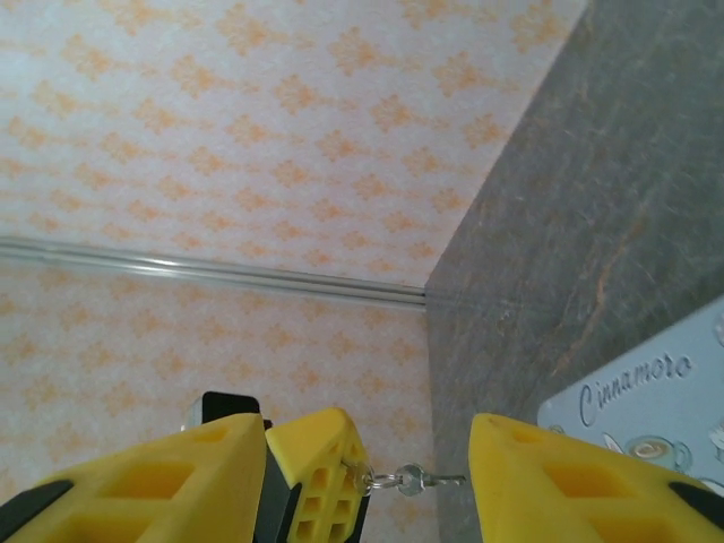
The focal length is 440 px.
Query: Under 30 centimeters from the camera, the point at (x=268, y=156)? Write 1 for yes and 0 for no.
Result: 0
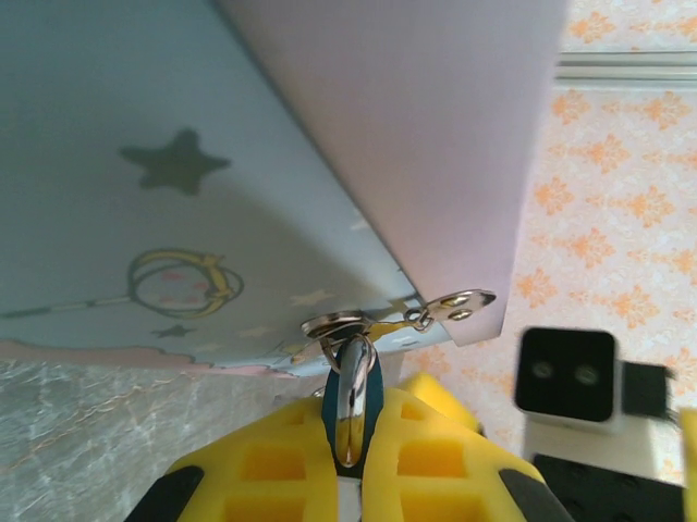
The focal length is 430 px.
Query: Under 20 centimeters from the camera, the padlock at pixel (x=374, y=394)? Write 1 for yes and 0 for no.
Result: 1
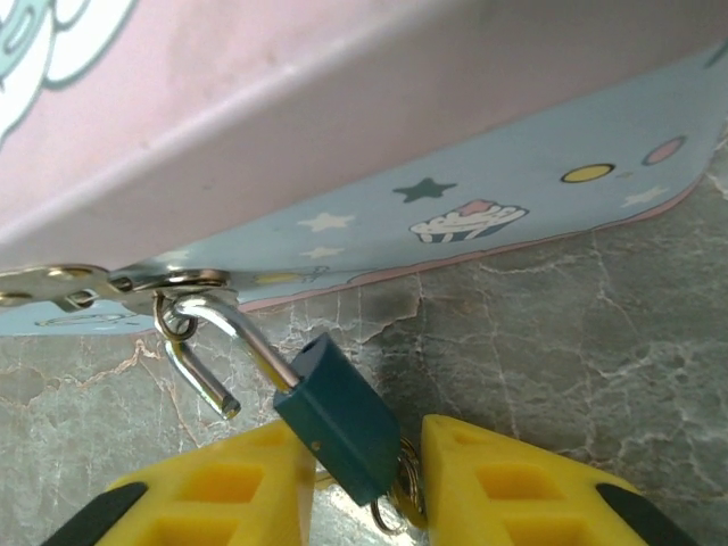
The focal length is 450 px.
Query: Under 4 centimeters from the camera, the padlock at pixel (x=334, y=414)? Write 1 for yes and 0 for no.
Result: 0
